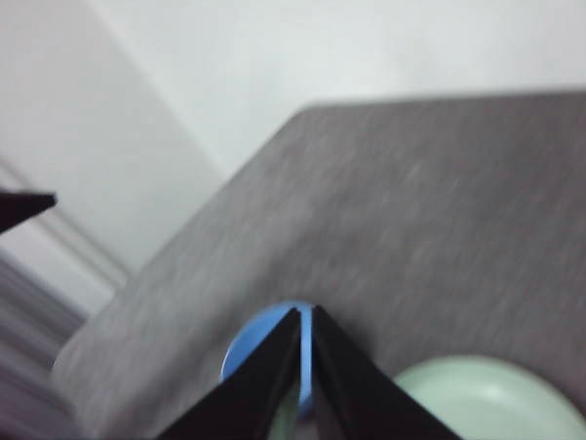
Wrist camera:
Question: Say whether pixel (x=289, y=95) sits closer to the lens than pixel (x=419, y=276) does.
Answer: Nope.

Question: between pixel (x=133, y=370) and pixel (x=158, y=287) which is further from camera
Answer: Pixel (x=158, y=287).

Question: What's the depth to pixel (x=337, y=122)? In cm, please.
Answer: Around 91.3 cm.

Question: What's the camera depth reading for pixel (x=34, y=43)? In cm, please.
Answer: Around 104.5 cm.

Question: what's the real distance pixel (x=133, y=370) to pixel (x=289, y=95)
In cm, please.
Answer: Around 68.8 cm.

